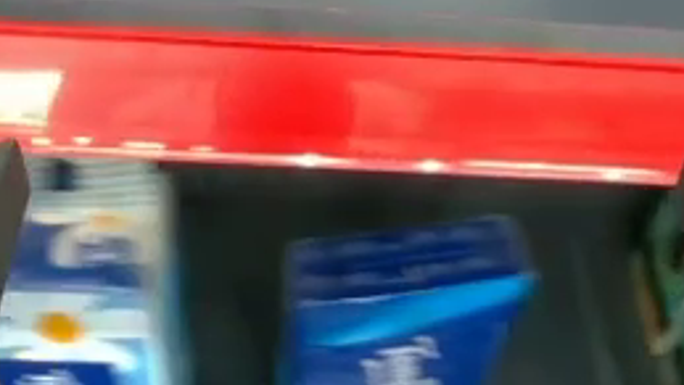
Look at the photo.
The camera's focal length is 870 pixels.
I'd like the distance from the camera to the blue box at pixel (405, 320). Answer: 21.3in or so.
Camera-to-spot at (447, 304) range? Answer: That's 21.3in.
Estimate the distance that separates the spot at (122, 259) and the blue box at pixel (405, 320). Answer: Somewhere around 7.2in.
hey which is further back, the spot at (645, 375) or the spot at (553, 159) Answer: The spot at (645, 375) sits farther back.
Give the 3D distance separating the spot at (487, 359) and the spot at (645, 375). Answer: ~6.0in
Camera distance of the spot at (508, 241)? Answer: About 21.6in from the camera.
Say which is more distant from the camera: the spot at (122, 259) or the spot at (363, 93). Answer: The spot at (122, 259) is further.
